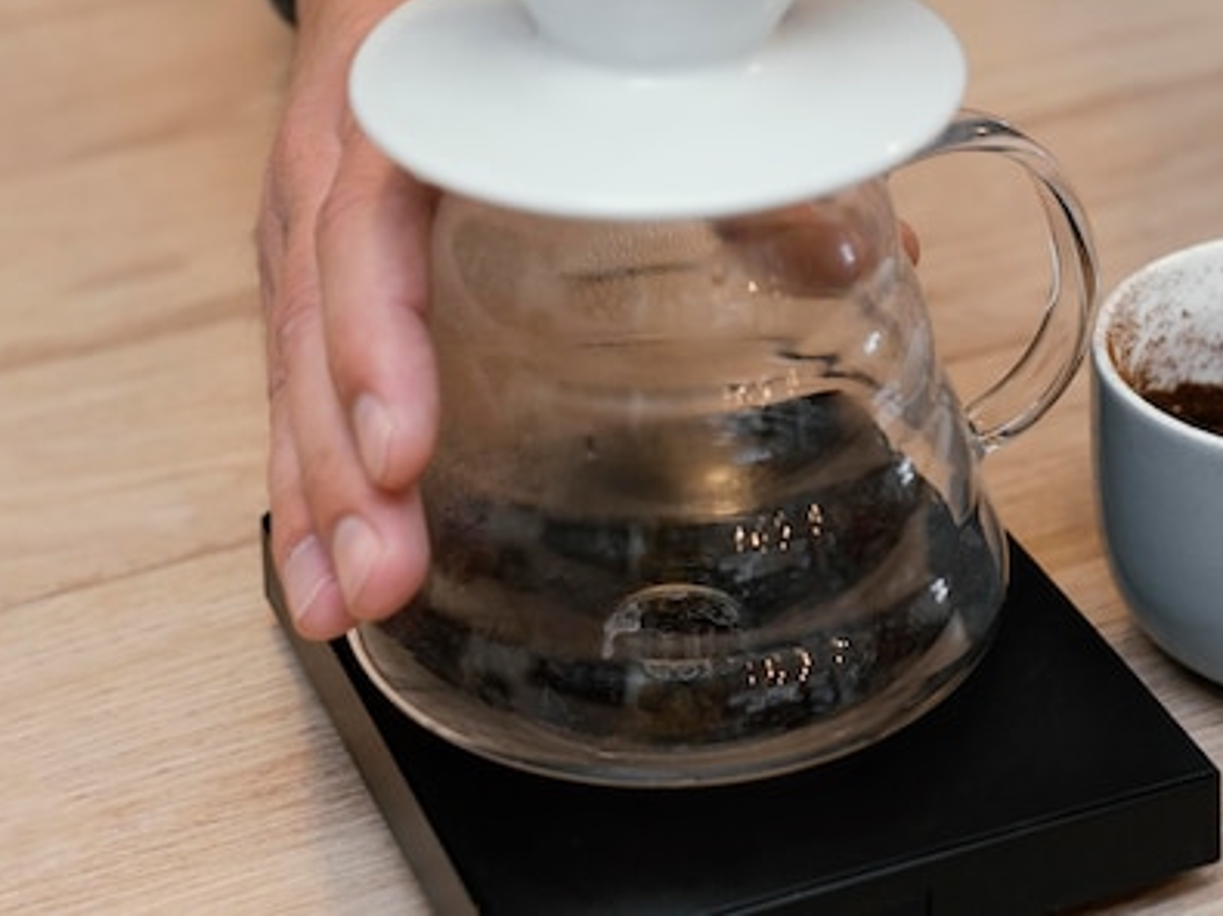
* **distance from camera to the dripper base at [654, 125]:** 63 cm
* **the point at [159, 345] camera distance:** 89 cm
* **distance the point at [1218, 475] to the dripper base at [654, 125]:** 14 cm
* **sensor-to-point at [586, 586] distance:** 69 cm
